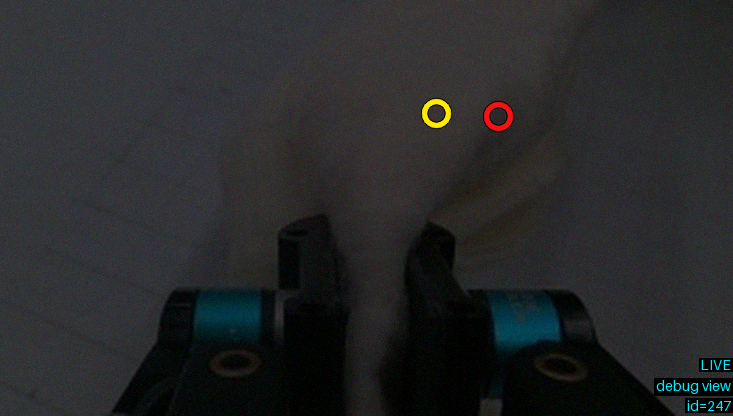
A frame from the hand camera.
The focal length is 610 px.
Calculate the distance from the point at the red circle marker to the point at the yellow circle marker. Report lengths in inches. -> 0.7
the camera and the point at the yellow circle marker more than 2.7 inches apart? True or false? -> true
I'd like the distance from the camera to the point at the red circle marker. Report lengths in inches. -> 5.4
